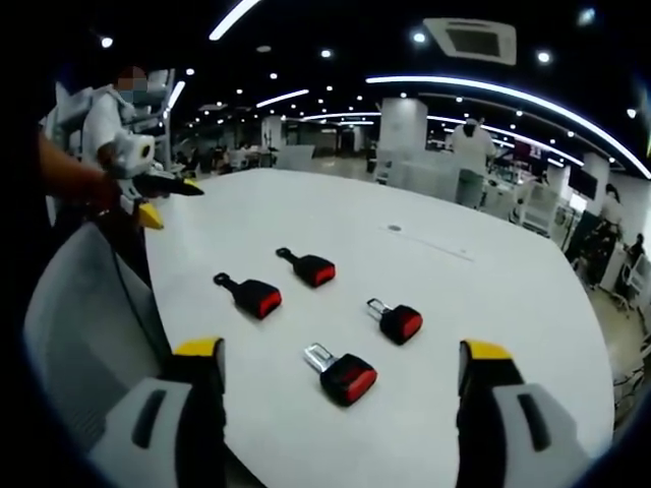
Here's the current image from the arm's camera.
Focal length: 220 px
Compute the depth of point column 305, row 290 in camera coordinates. (Unit: cm) Answer in a sentence.
It's about 35.7 cm away.
How long would a straight line from point column 274, row 198 to point column 197, row 125 be? (Unit: cm) Tell me briefly.
Just about 625.8 cm.
Does point column 466, row 216 fall at a range of less than 30 cm from the camera? Answer yes or no.
No.
what depth is point column 197, row 125 at
(Unit: cm) Answer in a sentence.
It's 456.6 cm away.
